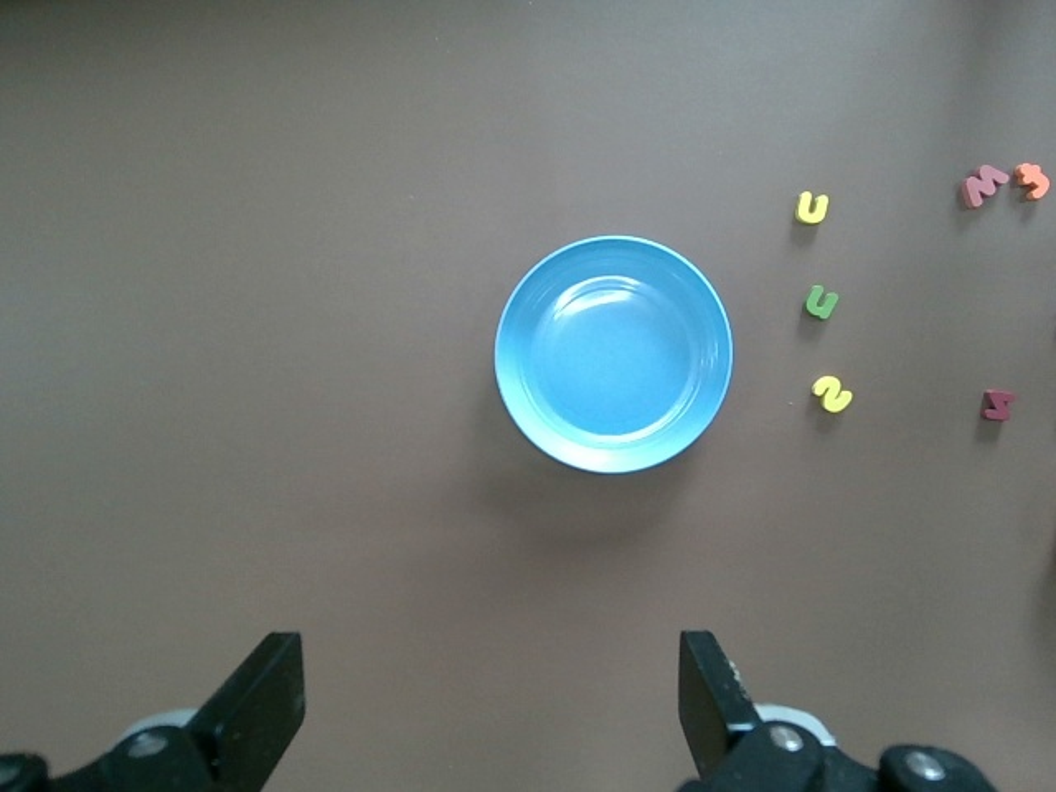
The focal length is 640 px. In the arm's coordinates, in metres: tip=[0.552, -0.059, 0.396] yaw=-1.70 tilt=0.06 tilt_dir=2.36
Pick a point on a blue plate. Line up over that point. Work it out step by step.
Blue plate: pixel (614, 342)
Where the gripper would land: (538, 414)
Gap right in the picture ≈ 0.066 m
Gap up in the picture ≈ 0.060 m
Picture right, in the arm's axes = (cos(yaw), sin(yaw)) = (cos(-1.70), sin(-1.70)) = (-0.129, -0.992)
Picture up, in the arm's axes = (-sin(yaw), cos(yaw)) = (0.992, -0.129)
Move = gap right * picture right + gap up * picture up = 0.066 * (-0.129, -0.992) + 0.060 * (0.992, -0.129) = (0.051, -0.073) m
Target = tip + move = (0.552, -0.059) + (0.051, -0.073) = (0.603, -0.132) m
Length of the move = sqrt(0.051^2 + (-0.073)^2) = 0.089 m
Lined up to begin with (within 0.02 m)? 0.089 >= 0.02, so no
